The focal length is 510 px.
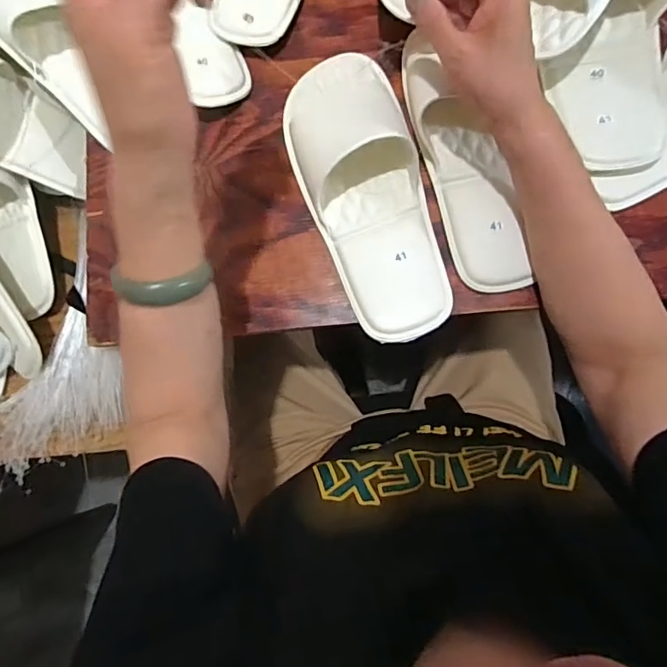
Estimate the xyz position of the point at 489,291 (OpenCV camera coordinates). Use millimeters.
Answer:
(134, -36, 434)

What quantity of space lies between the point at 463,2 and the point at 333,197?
17.4 centimetres

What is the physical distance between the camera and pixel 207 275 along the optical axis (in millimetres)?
358

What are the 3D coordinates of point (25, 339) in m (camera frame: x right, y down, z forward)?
(-0.293, 0.005, 0.481)

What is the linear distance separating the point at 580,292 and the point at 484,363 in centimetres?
24.7

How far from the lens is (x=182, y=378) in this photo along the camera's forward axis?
0.37 m

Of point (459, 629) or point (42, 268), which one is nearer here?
point (459, 629)

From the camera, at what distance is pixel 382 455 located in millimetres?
367

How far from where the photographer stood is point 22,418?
501 mm

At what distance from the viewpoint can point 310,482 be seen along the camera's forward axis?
34.1 cm

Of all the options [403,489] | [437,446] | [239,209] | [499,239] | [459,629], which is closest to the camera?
[459,629]

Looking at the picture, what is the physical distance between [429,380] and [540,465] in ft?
1.08

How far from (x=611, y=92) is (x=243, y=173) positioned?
0.33m

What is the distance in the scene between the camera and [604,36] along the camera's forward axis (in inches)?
17.23

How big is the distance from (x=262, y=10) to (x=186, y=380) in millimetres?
349

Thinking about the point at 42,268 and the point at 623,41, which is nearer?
the point at 623,41

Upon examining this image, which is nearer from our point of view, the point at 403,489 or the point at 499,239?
the point at 403,489

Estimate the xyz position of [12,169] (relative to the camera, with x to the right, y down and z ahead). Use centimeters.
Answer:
(-30.0, -15.3, 47.3)

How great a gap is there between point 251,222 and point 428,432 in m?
0.24

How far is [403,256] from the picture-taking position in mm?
432

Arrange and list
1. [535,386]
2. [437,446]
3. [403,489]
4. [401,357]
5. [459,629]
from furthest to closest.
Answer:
[401,357], [535,386], [437,446], [403,489], [459,629]

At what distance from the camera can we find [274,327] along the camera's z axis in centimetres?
45.4

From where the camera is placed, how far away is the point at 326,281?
449 mm
